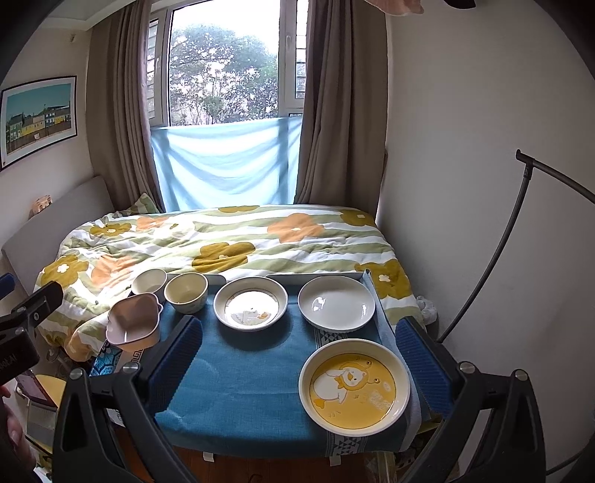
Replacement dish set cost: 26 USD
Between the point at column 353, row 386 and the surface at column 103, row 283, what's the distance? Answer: about 42.2in
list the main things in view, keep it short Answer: Bed, window, curtains, framed picture, bowls, plates, blue cloth
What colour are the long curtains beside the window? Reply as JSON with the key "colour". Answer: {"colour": "brown"}
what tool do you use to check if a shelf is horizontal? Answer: A spirit level
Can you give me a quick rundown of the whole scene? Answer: It's a bedroom with a flower-print bed in front of a window with brown curtains. A blue cloth-covered surface in the foreground holds several bowls and plates, with dark robot or gripper parts at the edges. A framed picture hangs on the left wall.
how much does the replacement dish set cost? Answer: The replacement dish set costs 26 USD.
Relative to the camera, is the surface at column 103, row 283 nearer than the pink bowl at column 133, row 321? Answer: no
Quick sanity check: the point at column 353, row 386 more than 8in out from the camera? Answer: yes
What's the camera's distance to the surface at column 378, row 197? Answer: about 54.8in
